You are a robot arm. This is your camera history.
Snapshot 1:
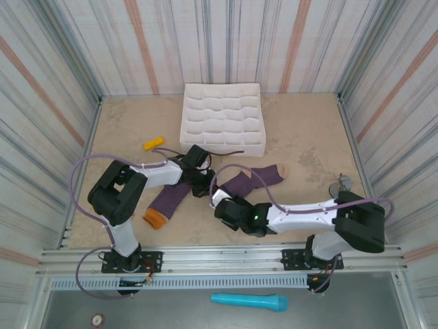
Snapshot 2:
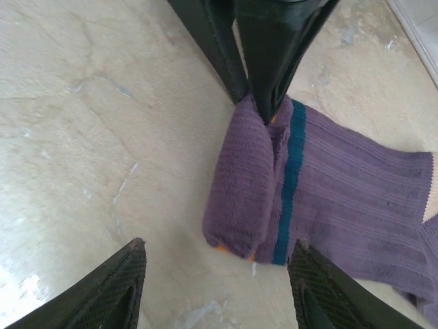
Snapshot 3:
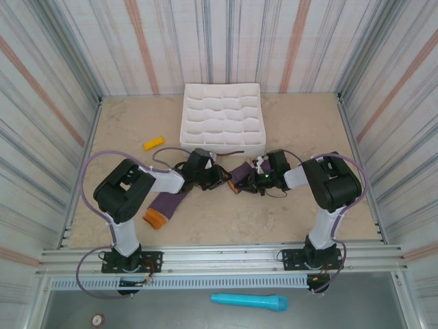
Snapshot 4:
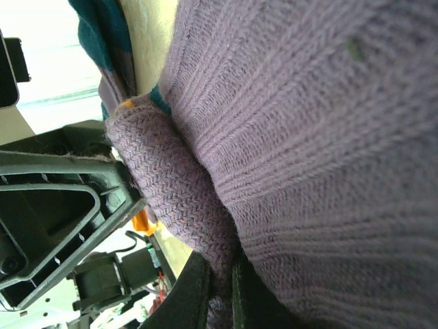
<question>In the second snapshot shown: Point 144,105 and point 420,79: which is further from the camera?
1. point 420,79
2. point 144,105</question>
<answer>1</answer>
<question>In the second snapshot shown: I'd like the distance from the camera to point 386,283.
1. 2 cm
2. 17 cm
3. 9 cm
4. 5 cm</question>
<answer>2</answer>
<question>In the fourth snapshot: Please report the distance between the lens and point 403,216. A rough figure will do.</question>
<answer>4 cm</answer>
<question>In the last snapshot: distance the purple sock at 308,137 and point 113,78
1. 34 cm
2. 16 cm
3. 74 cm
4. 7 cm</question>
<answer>2</answer>
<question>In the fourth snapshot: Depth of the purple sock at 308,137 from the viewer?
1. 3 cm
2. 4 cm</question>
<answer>2</answer>
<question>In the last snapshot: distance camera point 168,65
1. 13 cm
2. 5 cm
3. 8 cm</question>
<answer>3</answer>
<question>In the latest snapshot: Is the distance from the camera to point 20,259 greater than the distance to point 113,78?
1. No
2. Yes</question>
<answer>1</answer>
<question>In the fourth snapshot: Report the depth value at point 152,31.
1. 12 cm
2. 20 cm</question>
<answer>1</answer>
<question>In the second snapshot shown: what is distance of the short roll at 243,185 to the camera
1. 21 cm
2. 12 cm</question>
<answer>2</answer>
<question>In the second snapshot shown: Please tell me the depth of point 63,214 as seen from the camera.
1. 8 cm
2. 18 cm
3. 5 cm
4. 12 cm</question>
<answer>4</answer>
